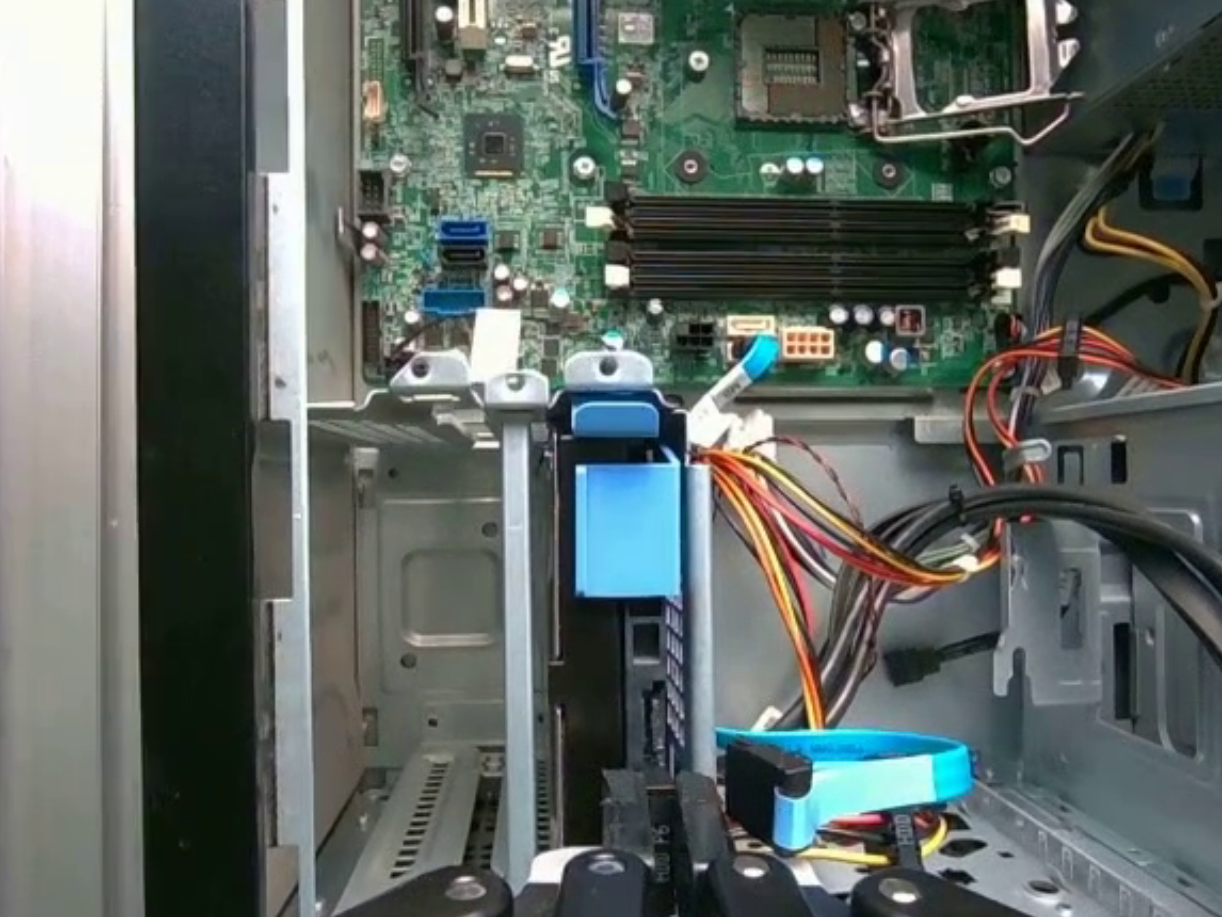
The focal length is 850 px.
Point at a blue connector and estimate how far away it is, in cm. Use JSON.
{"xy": [444, 301], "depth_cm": 30.3}
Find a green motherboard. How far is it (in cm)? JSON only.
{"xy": [491, 131], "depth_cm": 30.7}
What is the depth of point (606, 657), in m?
0.170
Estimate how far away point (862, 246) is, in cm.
31.2
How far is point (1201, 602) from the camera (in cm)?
21.9
